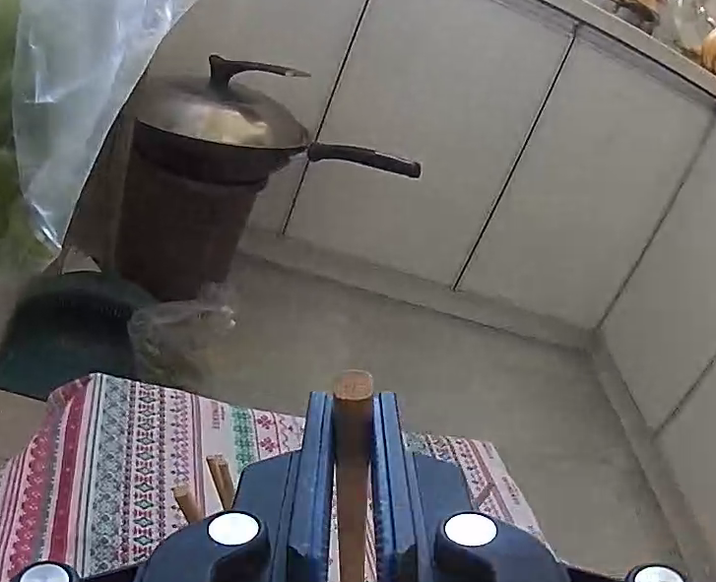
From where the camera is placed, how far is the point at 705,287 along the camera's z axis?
3.591ft

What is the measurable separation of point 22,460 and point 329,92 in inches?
34.56

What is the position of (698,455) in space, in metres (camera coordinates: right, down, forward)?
(0.643, 0.318, 0.993)

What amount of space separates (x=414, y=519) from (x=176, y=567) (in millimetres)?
35

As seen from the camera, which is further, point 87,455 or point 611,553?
point 611,553

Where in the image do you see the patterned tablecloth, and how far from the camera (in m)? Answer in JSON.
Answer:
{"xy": [119, 465], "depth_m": 0.484}

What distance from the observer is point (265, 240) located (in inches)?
50.76

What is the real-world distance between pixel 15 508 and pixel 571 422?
3.675ft

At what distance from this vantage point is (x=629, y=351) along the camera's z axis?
1.296 m

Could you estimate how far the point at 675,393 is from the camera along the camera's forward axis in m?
1.110

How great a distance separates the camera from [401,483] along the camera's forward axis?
0.093m

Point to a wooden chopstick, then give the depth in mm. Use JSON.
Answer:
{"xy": [353, 506], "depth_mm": 124}

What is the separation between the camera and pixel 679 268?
1.190m

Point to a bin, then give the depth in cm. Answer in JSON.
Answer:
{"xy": [217, 134], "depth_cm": 84.3}

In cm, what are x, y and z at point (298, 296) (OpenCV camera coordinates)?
(-12.5, 1.3, 128.2)

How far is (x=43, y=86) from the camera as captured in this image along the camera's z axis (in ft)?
0.526

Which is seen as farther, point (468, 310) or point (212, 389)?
point (468, 310)

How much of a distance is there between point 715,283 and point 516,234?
449 millimetres

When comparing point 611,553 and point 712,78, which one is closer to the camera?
point 611,553

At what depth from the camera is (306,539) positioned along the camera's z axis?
0.262 feet
